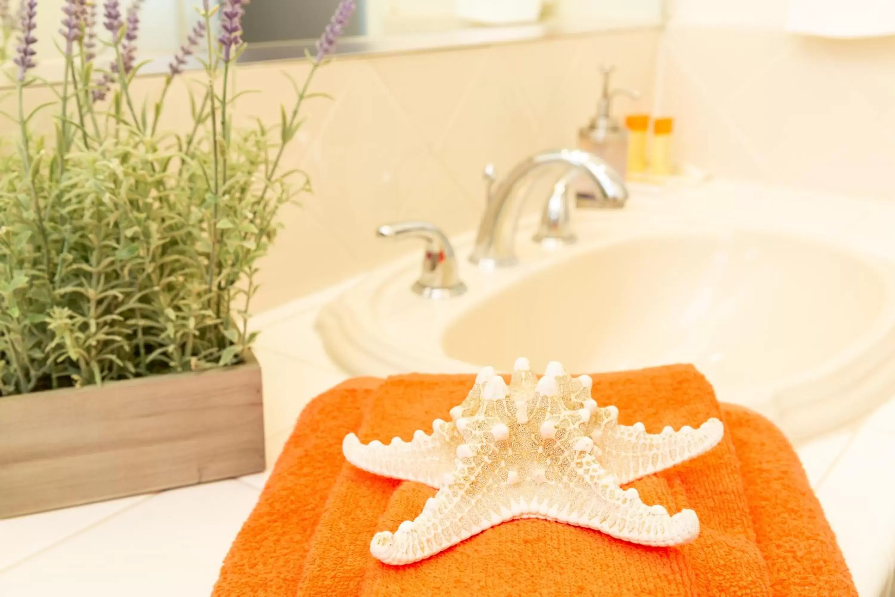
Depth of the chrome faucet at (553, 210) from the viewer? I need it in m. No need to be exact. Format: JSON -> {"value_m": 1.3}
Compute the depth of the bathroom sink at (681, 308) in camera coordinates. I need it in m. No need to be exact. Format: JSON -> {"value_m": 1.3}
